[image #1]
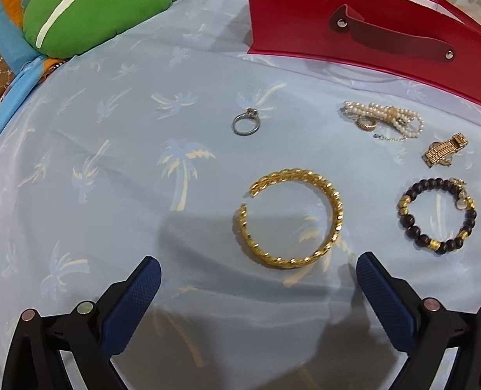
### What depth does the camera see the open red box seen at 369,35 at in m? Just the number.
0.157

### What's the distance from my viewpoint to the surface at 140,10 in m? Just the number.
0.355

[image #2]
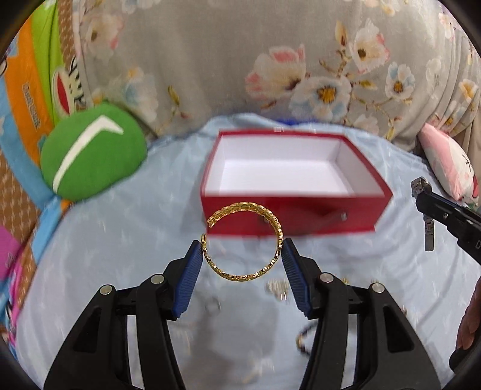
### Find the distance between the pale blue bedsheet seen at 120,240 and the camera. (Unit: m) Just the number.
0.295

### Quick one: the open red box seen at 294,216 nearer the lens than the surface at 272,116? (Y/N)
Y.

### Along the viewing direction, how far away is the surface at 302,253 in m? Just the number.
0.276

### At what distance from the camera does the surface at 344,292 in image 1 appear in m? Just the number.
0.107

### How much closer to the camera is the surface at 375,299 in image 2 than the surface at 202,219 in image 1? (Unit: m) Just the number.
0.087

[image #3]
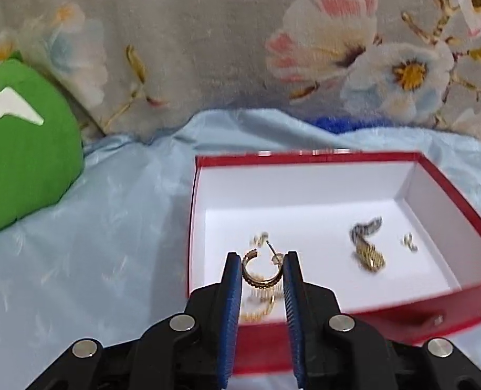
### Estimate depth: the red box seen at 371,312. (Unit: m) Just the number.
0.219

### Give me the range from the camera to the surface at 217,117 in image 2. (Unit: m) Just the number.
0.544

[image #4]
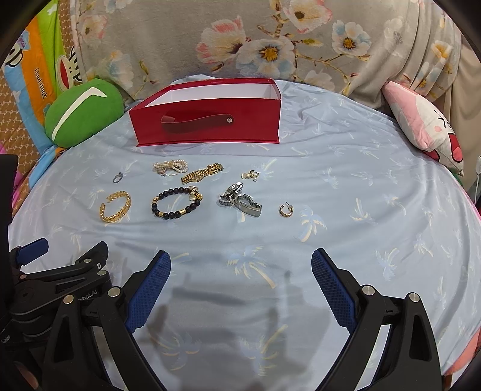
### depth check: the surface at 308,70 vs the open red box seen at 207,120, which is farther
surface at 308,70

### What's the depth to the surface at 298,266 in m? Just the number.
0.180

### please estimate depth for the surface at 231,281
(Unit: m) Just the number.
0.172

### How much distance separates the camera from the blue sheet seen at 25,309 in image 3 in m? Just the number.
0.301

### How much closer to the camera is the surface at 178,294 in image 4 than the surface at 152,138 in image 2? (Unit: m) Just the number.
0.411

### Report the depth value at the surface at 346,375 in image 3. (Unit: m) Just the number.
0.062

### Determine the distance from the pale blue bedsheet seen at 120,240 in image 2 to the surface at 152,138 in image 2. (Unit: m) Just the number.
0.404

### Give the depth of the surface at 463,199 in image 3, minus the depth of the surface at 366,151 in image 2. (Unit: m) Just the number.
-0.127

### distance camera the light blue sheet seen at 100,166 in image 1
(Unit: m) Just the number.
0.170

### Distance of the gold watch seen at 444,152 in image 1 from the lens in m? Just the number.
0.136

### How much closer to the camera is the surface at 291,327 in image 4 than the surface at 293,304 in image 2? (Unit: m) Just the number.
0.075

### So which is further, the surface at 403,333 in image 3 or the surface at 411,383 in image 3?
surface at 403,333 in image 3

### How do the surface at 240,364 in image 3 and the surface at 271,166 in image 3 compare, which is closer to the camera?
surface at 240,364 in image 3

